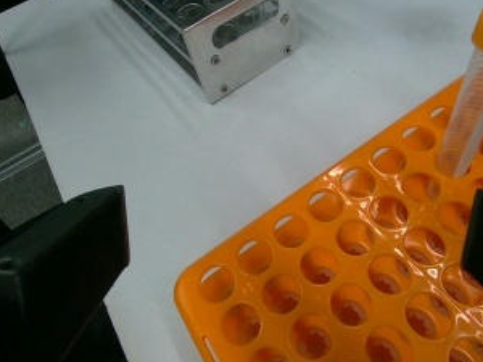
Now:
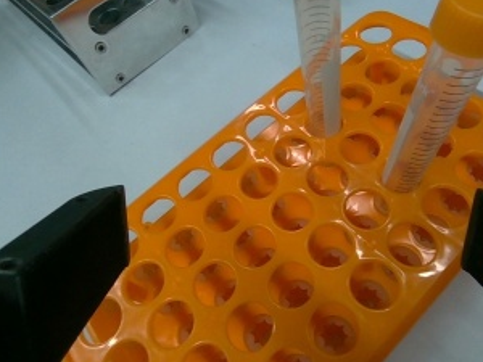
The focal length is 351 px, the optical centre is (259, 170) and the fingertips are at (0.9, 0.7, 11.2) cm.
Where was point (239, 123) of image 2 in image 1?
[361, 153]
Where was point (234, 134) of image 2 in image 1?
[358, 163]
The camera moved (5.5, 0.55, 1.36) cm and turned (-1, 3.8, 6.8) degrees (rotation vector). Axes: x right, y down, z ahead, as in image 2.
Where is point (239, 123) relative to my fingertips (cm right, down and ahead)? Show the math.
In image 1: (361, 153)
Lens distortion: small
Without the rotation = (361, 153) rotated by (1, -3.8, -6.8) degrees = (333, 137)
Shift in x = 333 − 239 = 94 px
Pixels from centre = 333 − 259 = 74 px
Depth = (focal length × move right − pixels from centre × move ahead) ÷ shift = (351 × 5.5 − 74 × 1.36) ÷ 94 = (1930.5 − 100.64) ÷ 94 = 1829.86 ÷ 94 = 19.5 cm
Right of the camera = (x − centre x) × depth ÷ focal length = (239 − 259) × 19.5 ÷ 351 = -1.1 cm
Down from the camera = (y − centre y) × depth ÷ focal length = (123 − 170) × 19.5 ÷ 351 = -2.6 cm
From the fingertips = (right, down, depth) − fingertips = (-1.1, -2.6, 19.5) − (0.9, 0.7, 11.2) = (-2.0, -3.3, 8.3) cm
If I closed now, would that point be between the fingertips? no
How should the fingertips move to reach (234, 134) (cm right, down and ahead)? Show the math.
In image 1: (358, 163)
Lens distortion: small
Without the rotation = (358, 163) rotated by (1, -3.8, -6.8) degrees = (332, 147)
Shift in x = 332 − 234 = 98 px
Pixels from centre = 332 − 259 = 73 px
Depth = (focal length × move right − pixels from centre × move ahead) ÷ shift = (351 × 5.5 − 73 × 1.36) ÷ 98 = (1930.5 − 99.28) ÷ 98 = 1831.22 ÷ 98 = 18.7 cm
Right of the camera = (x − centre x) × depth ÷ focal length = (234 − 259) × 18.7 ÷ 351 = -1.3 cm
Down from the camera = (y − centre y) × depth ÷ focal length = (134 − 170) × 18.7 ÷ 351 = -1.9 cm
From the fingertips = (right, down, depth) − fingertips = (-1.3, -1.9, 18.7) − (0.9, 0.7, 11.2) = (-2.2, -2.6, 7.5) cm
If I closed now, would that point be between the fingertips? no
